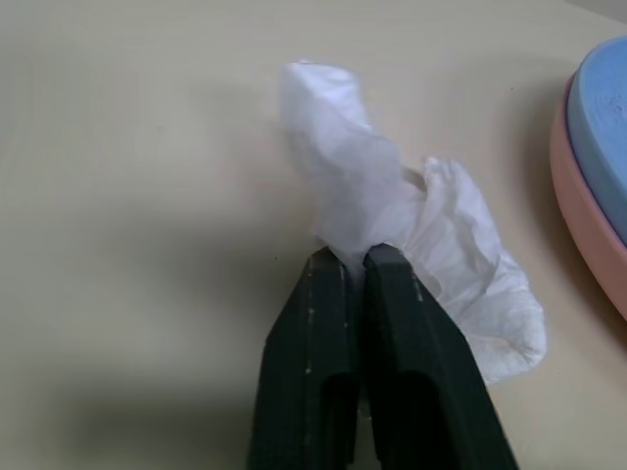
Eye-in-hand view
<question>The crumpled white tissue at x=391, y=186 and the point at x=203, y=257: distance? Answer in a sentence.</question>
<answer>A straight line from the crumpled white tissue at x=391, y=186 to the point at x=203, y=257 would be 2.1 in long.</answer>
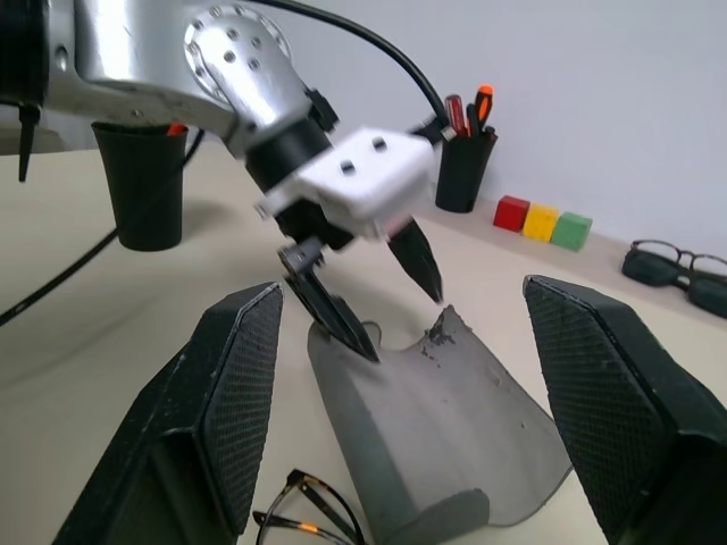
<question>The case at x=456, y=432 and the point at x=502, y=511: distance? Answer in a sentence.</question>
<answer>A straight line from the case at x=456, y=432 to the point at x=502, y=511 would be 2.0 in long.</answer>
